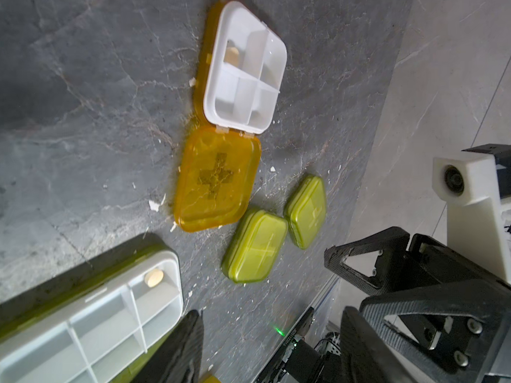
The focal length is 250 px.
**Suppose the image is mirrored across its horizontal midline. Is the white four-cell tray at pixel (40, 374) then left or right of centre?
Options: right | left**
left

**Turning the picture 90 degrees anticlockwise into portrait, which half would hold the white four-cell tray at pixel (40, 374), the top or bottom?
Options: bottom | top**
bottom

